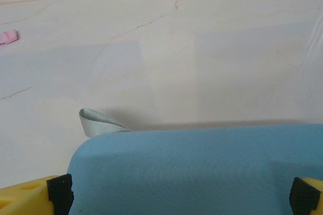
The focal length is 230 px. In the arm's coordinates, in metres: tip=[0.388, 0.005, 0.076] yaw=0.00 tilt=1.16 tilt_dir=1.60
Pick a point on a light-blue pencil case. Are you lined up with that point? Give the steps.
Light-blue pencil case: at (213, 182)
Spot straight below the gripper: (184, 205)
Offset right in the image ≈ 0.015 m
Offset up in the image ≈ 0.011 m
Image right, in the arm's axes = (cos(yaw), sin(yaw)) = (cos(0.00), sin(0.00)) = (1.000, 0.000)
Image up, in the arm's axes = (-sin(yaw), cos(yaw)) = (0.000, 1.000)
Move = offset right × image right + offset up × image up = 0.015 × (1.000, 0.000) + 0.011 × (0.000, 1.000) = (0.015, 0.011) m
New position = tip + move = (0.388, 0.005) + (0.015, 0.011) = (0.403, 0.016) m
Distance to move = √(0.015² + 0.011²) = 0.019 m
Lined up (within 0.02 m)? 0.019 < 0.02, so yes
